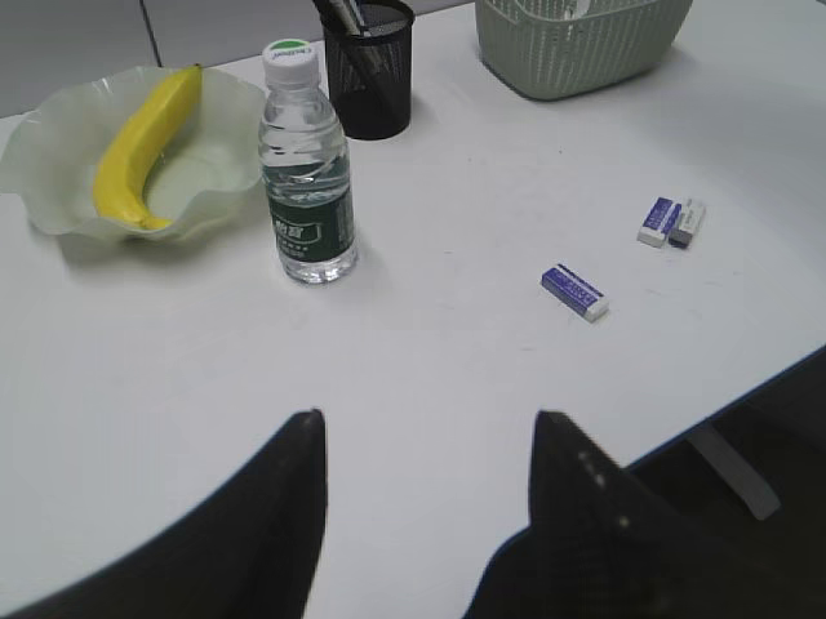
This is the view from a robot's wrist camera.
Q1. If a sheet slid horizontally across the camera's lens and covered the bottle at pixel <302, 142> before the blue-and-white eraser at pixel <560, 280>, which side did it come in from, left or right?
A1. left

Q2. To slide the bottle at pixel <302, 142> horizontally in the image until it touches the blue-and-white eraser, which way does the bottle at pixel <302, 142> move, right or left?
A2. right

